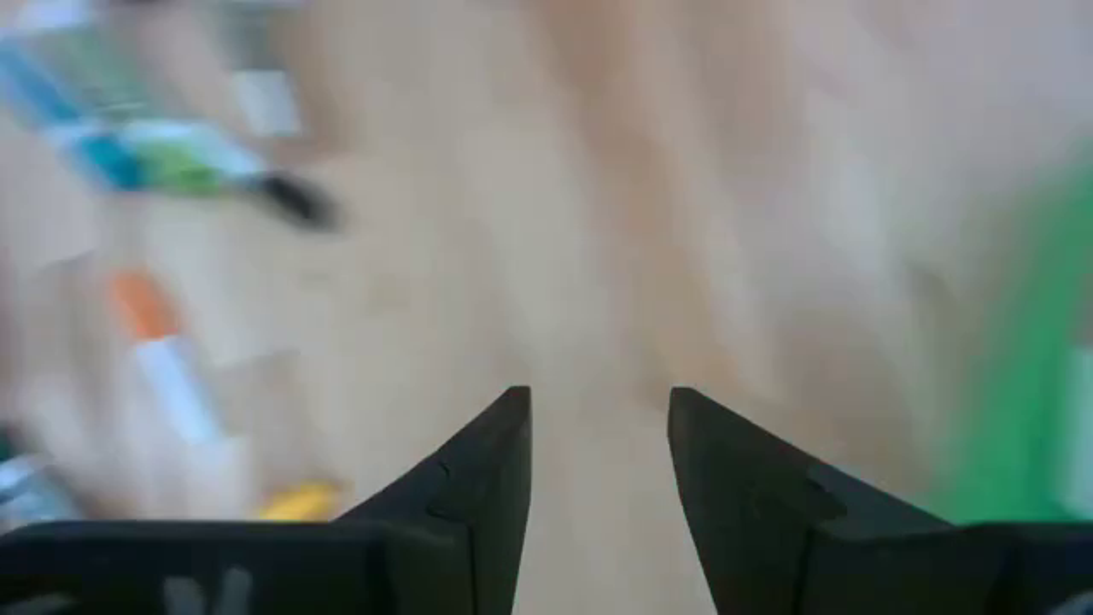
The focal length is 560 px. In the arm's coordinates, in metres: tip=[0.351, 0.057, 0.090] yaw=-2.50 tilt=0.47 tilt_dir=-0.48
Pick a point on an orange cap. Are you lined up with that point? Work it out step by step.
Orange cap: at (149, 322)
Spot straight below the gripper: (636, 375)
Gap right in the picture ≈ -0.222 m
Gap up in the picture ≈ 0.022 m
Picture right, in the arm's axes = (cos(yaw), sin(yaw)) = (cos(-2.50), sin(-2.50)) = (-0.801, -0.598)
Picture up, in the arm's axes = (-sin(yaw), cos(yaw)) = (0.598, -0.801)
Move = gap right × picture right + gap up × picture up = -0.222 × (-0.801, -0.598) + 0.022 × (0.598, -0.801) = (0.191, 0.115) m
Goal = tip + move = (0.351, 0.057) + (0.191, 0.115) = (0.542, 0.172) m
Length of the move = √(0.191² + 0.115²) = 0.223 m
Lined up (within 0.02 m)? 0.223 ≥ 0.02, so no
